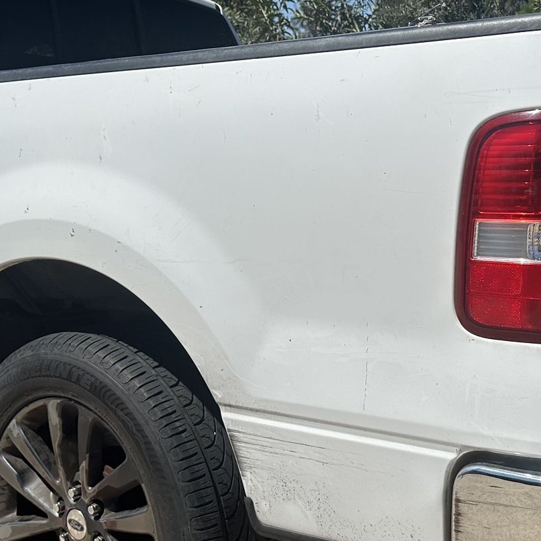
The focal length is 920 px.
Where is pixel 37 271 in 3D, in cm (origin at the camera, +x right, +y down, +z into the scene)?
(-60, 0, 244)

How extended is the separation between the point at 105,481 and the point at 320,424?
0.59 m

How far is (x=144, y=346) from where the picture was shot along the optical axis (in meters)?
2.29

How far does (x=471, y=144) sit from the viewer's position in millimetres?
1608

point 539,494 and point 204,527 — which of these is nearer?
point 539,494

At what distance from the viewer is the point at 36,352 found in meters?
2.26

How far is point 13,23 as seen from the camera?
3588 mm

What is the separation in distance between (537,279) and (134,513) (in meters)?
1.07

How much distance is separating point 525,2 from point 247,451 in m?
11.0

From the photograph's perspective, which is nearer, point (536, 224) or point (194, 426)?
point (536, 224)

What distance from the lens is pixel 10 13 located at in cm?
358

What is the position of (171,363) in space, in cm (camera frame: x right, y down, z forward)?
(-24, 23, 229)

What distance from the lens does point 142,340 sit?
7.66 ft

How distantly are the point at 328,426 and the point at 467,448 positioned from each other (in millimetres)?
297

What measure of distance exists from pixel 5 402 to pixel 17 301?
34 cm

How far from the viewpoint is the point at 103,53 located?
3.91 meters

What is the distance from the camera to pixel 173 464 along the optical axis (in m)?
1.98

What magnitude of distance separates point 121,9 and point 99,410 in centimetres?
242

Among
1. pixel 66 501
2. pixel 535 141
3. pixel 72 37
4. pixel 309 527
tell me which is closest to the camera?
pixel 535 141

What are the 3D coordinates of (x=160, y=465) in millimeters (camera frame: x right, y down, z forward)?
(-232, 413, 1998)

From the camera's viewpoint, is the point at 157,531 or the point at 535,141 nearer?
the point at 535,141

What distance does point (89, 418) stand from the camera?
85.3 inches

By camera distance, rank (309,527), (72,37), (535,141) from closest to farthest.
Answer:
(535,141)
(309,527)
(72,37)
